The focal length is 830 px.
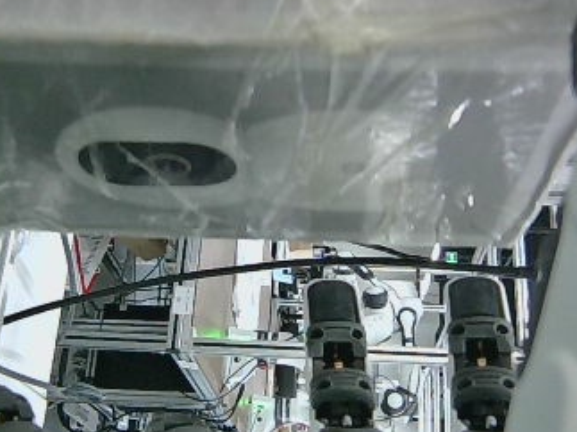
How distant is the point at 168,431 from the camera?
19.7 cm

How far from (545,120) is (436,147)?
0.079ft

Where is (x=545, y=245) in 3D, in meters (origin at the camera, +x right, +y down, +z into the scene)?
(0.042, 0.005, 0.138)

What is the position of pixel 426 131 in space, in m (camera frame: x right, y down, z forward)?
(0.025, -0.016, 0.154)

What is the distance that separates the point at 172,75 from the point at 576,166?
6.8cm

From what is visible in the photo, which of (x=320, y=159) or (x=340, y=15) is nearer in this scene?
(x=340, y=15)

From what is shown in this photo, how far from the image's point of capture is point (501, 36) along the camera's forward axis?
0.128 metres

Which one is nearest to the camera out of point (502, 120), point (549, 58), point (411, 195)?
point (549, 58)

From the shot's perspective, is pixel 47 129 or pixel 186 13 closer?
pixel 186 13

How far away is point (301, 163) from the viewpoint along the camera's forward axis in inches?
6.56

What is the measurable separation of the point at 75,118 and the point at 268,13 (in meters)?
0.042

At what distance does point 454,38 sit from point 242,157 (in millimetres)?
50

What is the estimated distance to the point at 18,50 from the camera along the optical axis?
13.2 cm

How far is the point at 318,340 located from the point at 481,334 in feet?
0.160

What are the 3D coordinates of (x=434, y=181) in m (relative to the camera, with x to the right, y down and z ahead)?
(0.031, -0.007, 0.175)

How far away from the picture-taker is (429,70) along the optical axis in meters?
0.136

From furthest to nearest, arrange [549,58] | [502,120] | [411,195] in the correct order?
[411,195] → [502,120] → [549,58]

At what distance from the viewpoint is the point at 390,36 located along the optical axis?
13.2 cm

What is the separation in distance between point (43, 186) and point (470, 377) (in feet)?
0.425

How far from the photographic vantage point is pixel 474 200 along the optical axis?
183 mm

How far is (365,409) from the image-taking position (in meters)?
0.228

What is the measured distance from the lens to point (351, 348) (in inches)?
9.42
